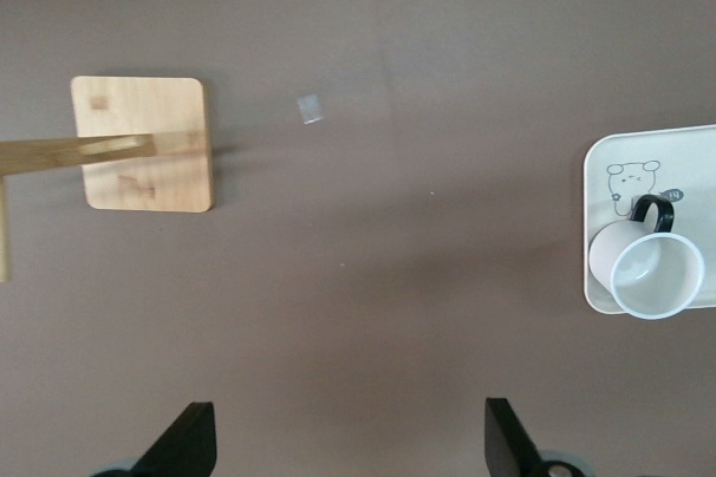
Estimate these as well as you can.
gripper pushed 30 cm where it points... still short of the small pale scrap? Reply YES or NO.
YES

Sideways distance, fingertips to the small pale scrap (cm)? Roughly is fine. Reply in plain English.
Looks like 8 cm left.

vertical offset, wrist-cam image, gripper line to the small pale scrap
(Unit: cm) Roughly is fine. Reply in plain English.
Around 19 cm up, I think.

